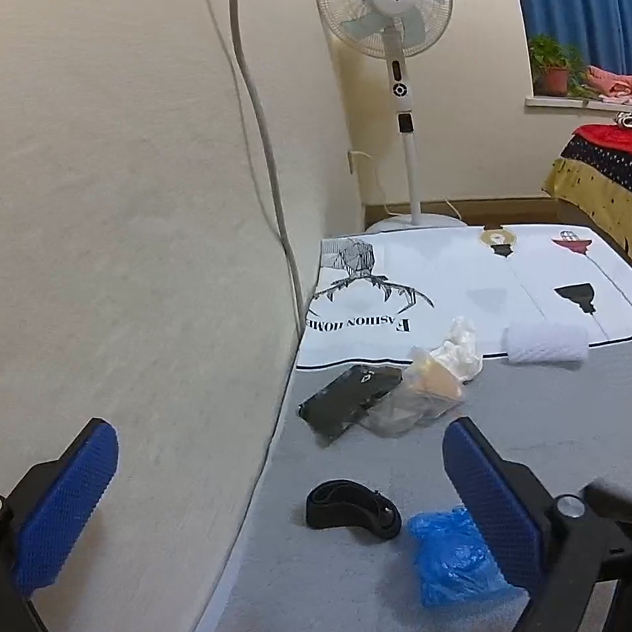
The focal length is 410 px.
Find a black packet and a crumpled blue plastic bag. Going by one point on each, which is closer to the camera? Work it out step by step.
Black packet: pixel (348, 394), depth ≈ 35.6 cm
Crumpled blue plastic bag: pixel (455, 557), depth ≈ 18.8 cm
Depths: 18.8 < 35.6
Closer to the camera: crumpled blue plastic bag
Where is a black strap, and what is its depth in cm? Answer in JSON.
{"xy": [352, 507], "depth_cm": 24.6}
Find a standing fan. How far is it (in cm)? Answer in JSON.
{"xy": [388, 19], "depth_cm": 100.4}
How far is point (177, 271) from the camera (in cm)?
22.6
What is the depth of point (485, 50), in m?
1.211
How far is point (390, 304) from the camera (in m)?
0.492
